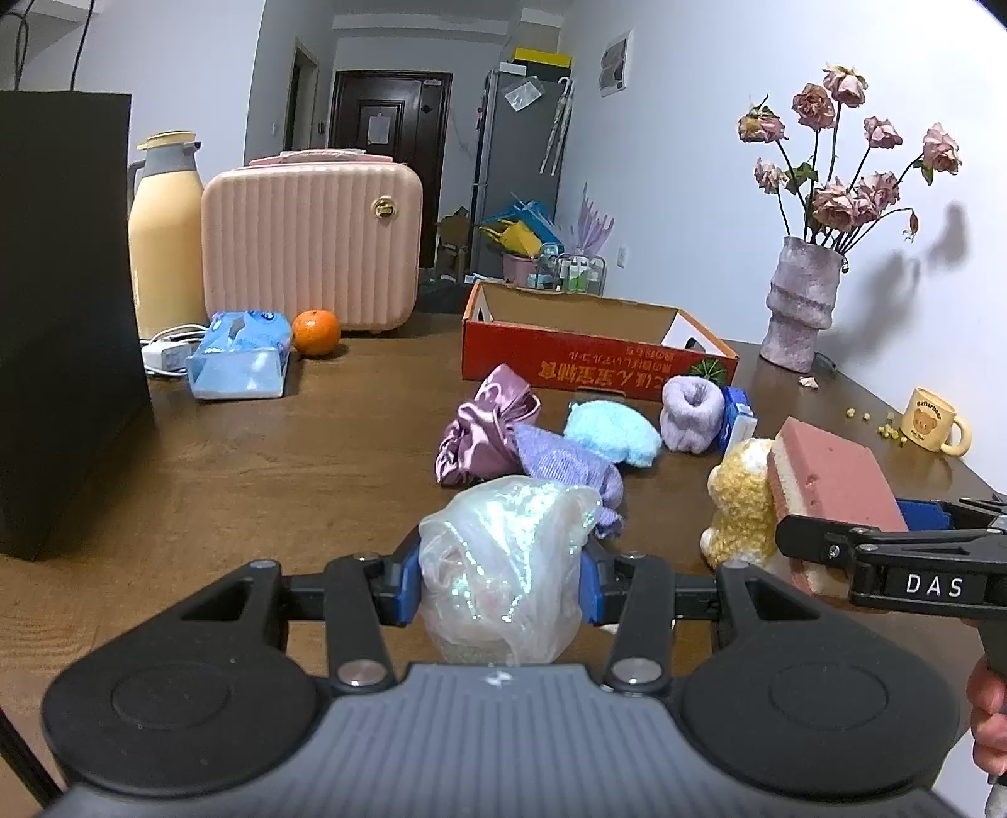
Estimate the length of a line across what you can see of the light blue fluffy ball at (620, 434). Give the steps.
Real size ≈ 8.9 cm
Edge pixels: (570, 407), (658, 454)
Apparent size = √((658 - 570)² + (454 - 407)²) = 100 px
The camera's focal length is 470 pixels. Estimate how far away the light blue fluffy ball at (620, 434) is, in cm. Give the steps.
Distance from the camera = focal length × real size / apparent size = 470 × 8.9 / 100 = 41.8 cm
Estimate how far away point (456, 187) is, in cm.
439.9
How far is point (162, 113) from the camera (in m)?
1.78
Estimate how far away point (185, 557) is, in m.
0.25
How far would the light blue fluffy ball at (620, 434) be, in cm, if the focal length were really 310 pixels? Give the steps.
Distance from the camera = focal length × real size / apparent size = 310 × 8.9 / 100 = 27.6 cm
